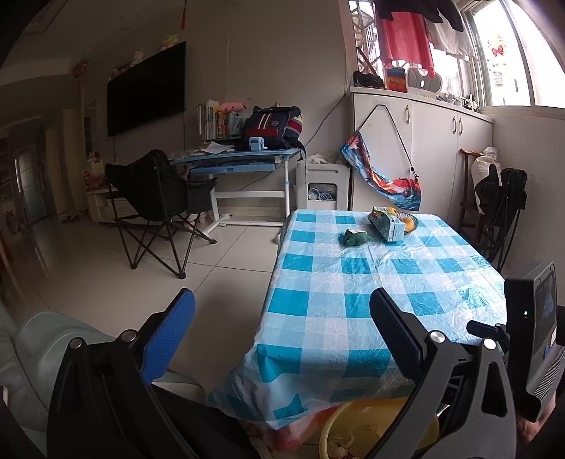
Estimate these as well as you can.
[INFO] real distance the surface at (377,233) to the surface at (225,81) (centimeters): 164.4
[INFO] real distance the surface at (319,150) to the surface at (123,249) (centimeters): 167.6
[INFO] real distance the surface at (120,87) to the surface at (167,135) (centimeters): 95.5
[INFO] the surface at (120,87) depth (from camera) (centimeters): 147.3
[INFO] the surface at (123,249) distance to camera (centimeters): 135.3
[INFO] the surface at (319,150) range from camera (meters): 1.522
